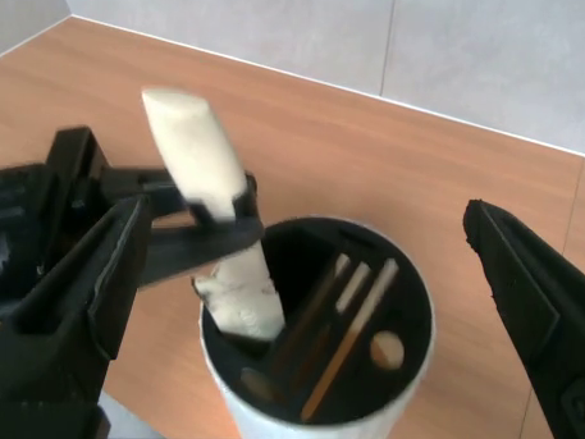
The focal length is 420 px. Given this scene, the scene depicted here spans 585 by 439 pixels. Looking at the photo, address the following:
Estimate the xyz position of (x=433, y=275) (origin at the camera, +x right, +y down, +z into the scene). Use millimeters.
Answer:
(169, 68, 509)

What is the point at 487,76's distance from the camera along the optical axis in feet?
2.043

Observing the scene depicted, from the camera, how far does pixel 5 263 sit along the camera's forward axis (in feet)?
0.612

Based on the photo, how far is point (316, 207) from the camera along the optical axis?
58.5 centimetres

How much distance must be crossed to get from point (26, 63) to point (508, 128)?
3.206 ft

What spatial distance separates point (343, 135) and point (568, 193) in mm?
336

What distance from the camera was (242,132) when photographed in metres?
0.715

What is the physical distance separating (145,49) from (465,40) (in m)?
0.667

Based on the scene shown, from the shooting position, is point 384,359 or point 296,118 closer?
point 384,359

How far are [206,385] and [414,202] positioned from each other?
0.362 metres

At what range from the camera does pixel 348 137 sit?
70.1 centimetres

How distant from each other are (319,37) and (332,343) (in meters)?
0.621

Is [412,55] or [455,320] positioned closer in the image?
[455,320]

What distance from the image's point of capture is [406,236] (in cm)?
55.1

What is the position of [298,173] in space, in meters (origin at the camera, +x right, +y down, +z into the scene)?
(0.010, -0.071, 0.650)

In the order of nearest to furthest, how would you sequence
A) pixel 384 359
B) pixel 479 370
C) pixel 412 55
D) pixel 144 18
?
1. pixel 384 359
2. pixel 479 370
3. pixel 412 55
4. pixel 144 18

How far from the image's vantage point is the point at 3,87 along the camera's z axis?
0.851 metres

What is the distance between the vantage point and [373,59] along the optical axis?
70.3cm

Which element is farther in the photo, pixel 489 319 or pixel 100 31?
pixel 100 31

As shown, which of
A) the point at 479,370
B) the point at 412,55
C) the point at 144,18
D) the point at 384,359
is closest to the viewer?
the point at 384,359

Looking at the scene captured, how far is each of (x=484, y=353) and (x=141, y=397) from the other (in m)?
0.363

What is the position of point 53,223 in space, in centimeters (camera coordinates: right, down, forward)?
(-11.5, 0.2, 19.7)

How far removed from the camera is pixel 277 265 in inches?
11.80
